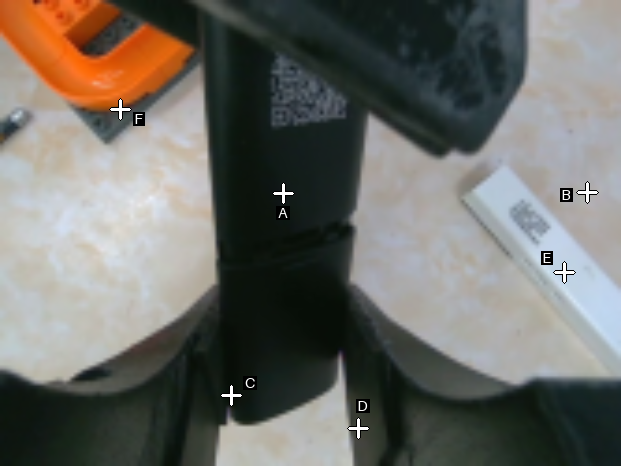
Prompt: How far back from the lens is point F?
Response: Approx. 29.0 centimeters

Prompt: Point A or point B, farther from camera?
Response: Point B

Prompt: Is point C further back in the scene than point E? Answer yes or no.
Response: No

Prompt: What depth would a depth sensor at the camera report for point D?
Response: Approx. 9.9 centimeters

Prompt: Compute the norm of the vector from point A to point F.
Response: Approx. 24.3 centimeters

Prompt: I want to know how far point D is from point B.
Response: Approx. 27.0 centimeters

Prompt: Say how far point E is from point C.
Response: Approx. 22.4 centimeters

